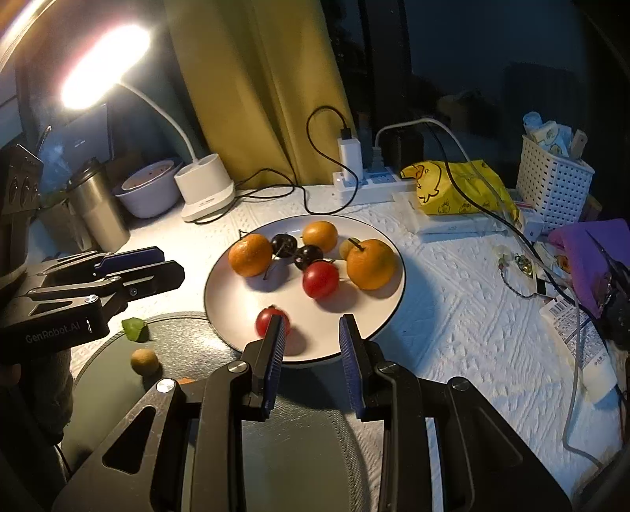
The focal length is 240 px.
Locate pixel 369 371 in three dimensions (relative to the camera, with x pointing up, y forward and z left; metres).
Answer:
(-0.039, 0.075, -0.020)

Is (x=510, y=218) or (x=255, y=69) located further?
(x=255, y=69)

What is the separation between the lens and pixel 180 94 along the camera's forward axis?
12.29 inches

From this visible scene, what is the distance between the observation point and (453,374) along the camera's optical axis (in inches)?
5.57

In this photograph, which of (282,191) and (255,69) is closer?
(255,69)

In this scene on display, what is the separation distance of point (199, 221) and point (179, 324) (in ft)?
0.675

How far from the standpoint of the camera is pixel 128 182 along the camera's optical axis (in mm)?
371

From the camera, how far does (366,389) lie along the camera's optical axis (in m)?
0.070

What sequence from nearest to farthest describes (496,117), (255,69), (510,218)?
(510,218), (255,69), (496,117)

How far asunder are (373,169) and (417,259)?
0.173 m

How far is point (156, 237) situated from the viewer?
0.347m

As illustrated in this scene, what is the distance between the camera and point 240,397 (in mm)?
67

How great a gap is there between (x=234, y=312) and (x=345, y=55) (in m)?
0.407

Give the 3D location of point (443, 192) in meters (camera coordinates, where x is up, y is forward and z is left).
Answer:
(0.072, 0.229, -0.144)

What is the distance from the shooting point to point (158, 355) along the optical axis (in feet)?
0.605

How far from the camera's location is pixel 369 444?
119 millimetres

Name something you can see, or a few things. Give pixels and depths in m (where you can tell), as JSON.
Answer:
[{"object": "steel tumbler", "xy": [99, 213]}, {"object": "plate", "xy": [378, 315]}, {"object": "small red tomato", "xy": [268, 319]}, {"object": "power strip", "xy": [366, 183], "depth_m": 0.321}, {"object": "purple bowl", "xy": [148, 193], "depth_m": 0.345}, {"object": "white basket", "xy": [555, 177]}]

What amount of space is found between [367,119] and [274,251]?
0.291m
